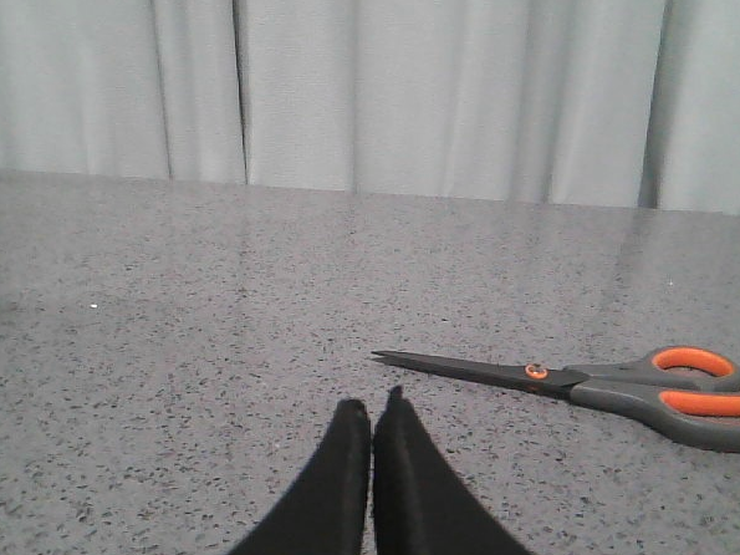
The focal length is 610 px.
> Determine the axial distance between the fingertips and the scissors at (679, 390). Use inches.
6.1 inches
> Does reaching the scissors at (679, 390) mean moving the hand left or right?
right
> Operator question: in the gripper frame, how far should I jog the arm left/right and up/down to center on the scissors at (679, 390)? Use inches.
5.8 inches right, 3.3 inches down
